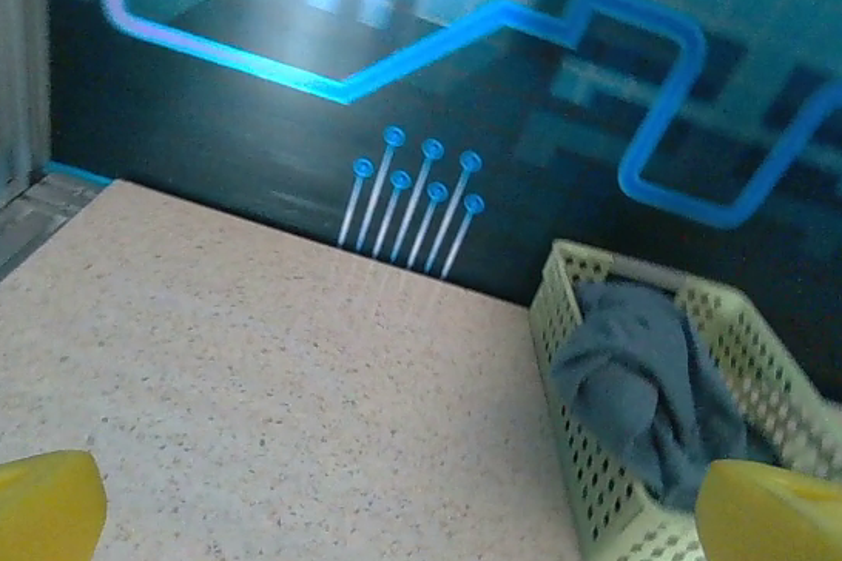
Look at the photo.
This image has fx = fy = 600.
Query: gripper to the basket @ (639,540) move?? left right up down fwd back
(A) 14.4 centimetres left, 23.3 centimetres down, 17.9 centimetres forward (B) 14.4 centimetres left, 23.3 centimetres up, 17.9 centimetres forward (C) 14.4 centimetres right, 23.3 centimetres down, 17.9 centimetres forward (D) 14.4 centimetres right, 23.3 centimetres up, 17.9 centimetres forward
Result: C
